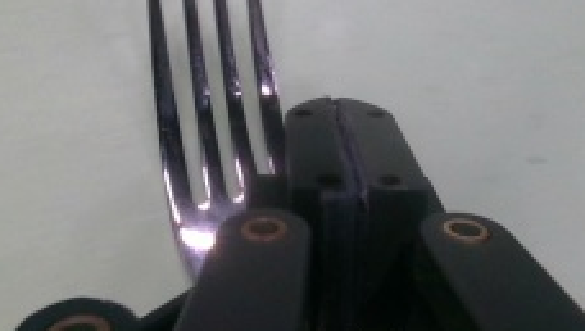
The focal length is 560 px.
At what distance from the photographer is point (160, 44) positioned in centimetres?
10.5

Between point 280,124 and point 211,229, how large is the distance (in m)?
0.02

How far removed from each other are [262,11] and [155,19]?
0.83 inches

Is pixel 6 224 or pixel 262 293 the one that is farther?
pixel 6 224

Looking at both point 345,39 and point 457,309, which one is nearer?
point 457,309

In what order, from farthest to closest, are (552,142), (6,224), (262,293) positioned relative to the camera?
(552,142), (6,224), (262,293)

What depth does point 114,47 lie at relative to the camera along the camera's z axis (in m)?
0.10

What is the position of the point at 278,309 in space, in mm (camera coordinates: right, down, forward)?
(-2, 16, 62)

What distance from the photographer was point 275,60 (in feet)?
0.36

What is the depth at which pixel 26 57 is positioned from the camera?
0.10 m

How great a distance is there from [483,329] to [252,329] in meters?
0.03

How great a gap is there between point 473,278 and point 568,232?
62mm

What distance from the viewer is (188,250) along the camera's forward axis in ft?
0.33

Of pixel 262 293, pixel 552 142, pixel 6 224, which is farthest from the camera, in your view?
pixel 552 142

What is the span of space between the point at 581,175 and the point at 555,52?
28 millimetres

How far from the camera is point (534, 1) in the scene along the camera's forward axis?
4.96 inches

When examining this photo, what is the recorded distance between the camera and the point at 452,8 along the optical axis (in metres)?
0.12

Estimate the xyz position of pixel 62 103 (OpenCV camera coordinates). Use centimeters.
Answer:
(-4.1, -1.1, 10.1)

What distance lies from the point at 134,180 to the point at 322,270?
40 mm

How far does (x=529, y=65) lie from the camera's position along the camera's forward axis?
0.12 m

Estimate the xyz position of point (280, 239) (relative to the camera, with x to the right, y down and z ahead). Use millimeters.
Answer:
(-2, 10, 74)

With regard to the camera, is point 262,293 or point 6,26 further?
point 6,26

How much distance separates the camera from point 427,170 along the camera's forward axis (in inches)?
4.49
